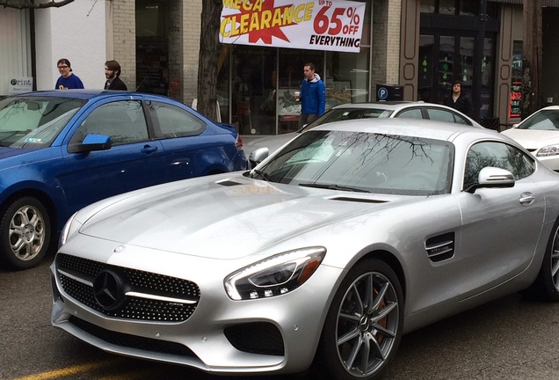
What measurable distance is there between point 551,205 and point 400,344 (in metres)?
1.75

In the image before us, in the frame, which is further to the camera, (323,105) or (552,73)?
(552,73)

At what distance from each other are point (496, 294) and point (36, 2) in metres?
11.6

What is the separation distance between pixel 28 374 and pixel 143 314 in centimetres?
93

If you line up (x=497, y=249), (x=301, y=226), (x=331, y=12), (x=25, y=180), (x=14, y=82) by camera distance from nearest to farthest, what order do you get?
1. (x=301, y=226)
2. (x=497, y=249)
3. (x=25, y=180)
4. (x=14, y=82)
5. (x=331, y=12)

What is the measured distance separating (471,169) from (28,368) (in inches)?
124

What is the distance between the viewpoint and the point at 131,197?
5285 mm

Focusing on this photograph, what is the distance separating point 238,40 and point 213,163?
28.1 ft

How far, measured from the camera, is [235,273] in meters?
3.87

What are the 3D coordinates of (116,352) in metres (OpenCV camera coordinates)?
(-0.84, 0.84, 4.02)

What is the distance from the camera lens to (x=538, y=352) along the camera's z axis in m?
5.05

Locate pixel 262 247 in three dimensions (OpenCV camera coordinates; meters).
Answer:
(-0.09, 0.30, 4.00)

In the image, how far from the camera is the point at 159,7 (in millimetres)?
16344

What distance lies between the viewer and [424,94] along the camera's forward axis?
21.5m

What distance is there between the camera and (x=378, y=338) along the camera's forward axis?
4383mm

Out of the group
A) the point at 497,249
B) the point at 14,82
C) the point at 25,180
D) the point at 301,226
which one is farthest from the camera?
the point at 14,82

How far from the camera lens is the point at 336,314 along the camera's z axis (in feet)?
13.1

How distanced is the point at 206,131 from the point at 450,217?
4.31 meters

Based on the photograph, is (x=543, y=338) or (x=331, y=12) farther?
(x=331, y=12)

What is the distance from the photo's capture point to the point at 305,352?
3867 mm

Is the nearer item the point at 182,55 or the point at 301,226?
the point at 301,226

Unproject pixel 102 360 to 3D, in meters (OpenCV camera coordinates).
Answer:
(-1.04, 1.00, 4.58)

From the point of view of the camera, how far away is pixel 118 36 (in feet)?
49.7
